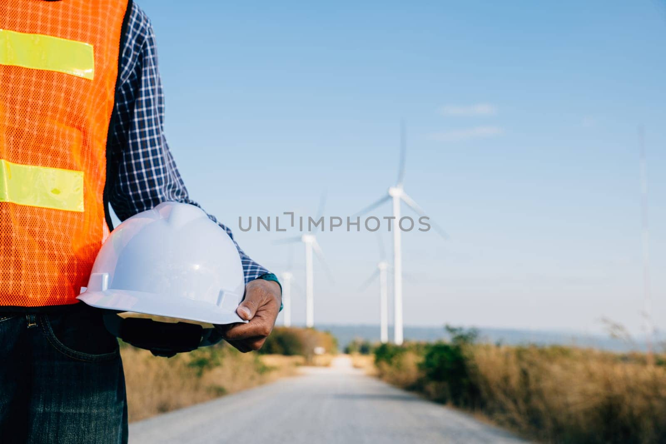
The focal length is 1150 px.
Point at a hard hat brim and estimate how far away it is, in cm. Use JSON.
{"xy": [160, 306], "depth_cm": 189.0}
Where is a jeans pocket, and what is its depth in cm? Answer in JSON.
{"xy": [80, 339], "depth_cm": 183.6}
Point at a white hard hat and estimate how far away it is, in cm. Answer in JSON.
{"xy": [168, 267], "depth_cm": 193.4}
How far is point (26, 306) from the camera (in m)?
1.788
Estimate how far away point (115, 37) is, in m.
1.979
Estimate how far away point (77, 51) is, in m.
1.884
